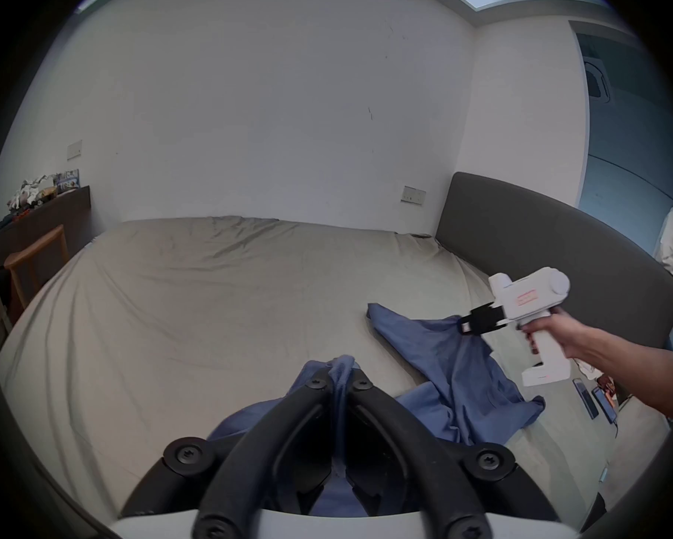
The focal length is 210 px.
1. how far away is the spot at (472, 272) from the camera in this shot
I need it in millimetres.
916 mm
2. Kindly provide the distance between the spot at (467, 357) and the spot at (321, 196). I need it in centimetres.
97.2 cm
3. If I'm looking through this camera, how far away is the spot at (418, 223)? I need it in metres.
1.313 m
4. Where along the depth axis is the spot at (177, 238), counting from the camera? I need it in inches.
27.1 in
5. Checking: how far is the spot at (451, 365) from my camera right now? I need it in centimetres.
34.2 cm
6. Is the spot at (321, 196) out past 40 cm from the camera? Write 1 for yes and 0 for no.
1
